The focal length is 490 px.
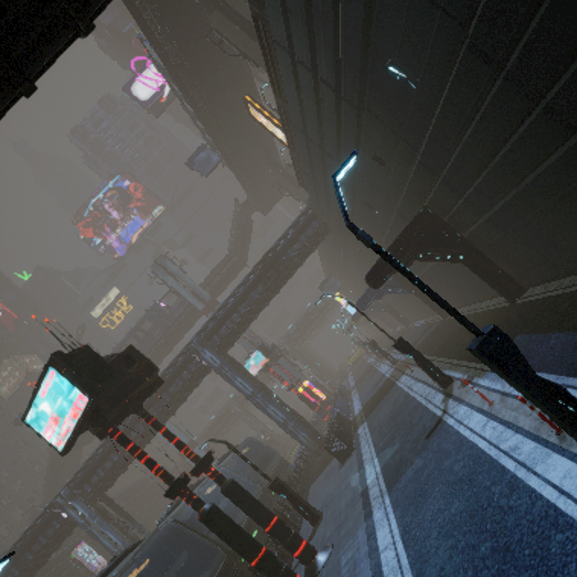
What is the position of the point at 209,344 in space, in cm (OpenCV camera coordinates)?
(-535, 404, 3519)

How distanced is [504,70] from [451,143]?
3.56m

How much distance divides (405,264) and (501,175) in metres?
6.19

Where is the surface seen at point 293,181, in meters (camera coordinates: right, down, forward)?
(0.78, -11.36, 53.46)

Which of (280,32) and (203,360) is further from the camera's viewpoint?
(203,360)

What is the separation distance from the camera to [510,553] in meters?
6.76

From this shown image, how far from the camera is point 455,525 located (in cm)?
891

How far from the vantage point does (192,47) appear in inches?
1285

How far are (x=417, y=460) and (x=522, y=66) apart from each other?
10.6 m

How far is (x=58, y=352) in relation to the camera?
13136 millimetres

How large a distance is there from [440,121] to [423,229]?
5940mm

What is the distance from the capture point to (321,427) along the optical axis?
155ft

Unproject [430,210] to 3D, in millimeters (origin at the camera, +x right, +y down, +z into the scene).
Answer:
(5298, -2862, 17657)

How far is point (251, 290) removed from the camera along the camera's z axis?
35.4 meters

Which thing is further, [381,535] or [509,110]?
[381,535]

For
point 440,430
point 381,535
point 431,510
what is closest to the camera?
point 431,510

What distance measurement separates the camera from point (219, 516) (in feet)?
43.3

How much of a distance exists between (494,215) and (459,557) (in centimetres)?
984

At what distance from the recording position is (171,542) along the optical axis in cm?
1896

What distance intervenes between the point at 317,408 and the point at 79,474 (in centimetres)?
1815

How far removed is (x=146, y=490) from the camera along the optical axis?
230 ft

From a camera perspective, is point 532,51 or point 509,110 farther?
point 509,110

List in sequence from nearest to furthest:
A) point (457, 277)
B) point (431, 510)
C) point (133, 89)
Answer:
point (431, 510)
point (457, 277)
point (133, 89)
